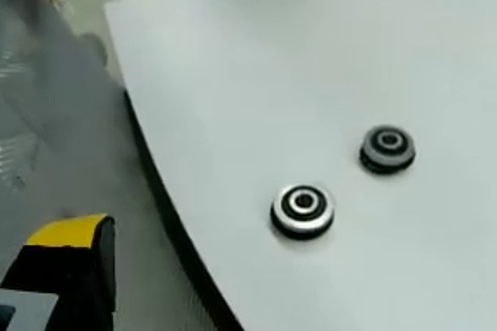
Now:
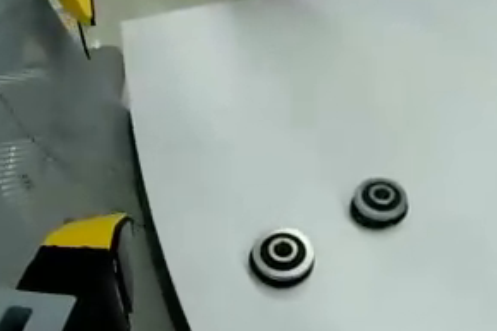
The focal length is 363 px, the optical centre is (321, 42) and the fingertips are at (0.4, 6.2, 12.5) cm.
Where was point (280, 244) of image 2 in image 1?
[300, 196]
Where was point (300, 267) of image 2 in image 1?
[322, 217]
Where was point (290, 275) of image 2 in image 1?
[312, 226]
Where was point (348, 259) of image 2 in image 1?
[363, 206]
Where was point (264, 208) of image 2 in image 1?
[275, 164]
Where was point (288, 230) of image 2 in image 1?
[307, 183]
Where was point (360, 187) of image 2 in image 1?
[368, 134]
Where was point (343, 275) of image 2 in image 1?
[360, 223]
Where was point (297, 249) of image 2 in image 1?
[317, 200]
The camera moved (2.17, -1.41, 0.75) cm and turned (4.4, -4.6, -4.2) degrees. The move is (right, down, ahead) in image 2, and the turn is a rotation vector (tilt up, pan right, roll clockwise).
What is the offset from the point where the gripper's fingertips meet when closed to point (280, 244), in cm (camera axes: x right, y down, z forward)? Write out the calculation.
Match in image 1: (300, 196)
Lens distortion: too large to triangulate
Depth by eye: about 21.5 cm
Right of the camera: about -2.7 cm
Down from the camera: about 13.5 cm
From the fingertips = (right, down, depth) - fingertips = (-2.7, 13.5, 21.5) - (0.4, 6.2, 12.5) = (-3.1, 7.3, 9.0) cm
Between the fingers? no
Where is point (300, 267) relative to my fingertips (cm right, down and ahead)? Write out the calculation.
Match in image 1: (322, 217)
Lens distortion: large, but it mostly cancels out here
With the camera's turn undone = (322, 217) rotated by (-4.4, 4.6, 4.2) degrees = (337, 254)
Parallax in x = 337 - 300 = 37 px
Pixels from centre = 337 - 321 = 16 px
Depth = (focal length * move right - pixels from centre * move ahead) / parallax = (363 * 2.17 - 16 * 0.75) / 37 = (787.71 - 12) / 37 = 775.71 / 37 = 21.0 cm
Right of the camera: about -1.4 cm
Down from the camera: about 15.1 cm
From the fingertips = (right, down, depth) - fingertips = (-1.4, 15.1, 21.0) - (0.4, 6.2, 12.5) = (-1.8, 8.9, 8.5) cm
Between the fingers? no
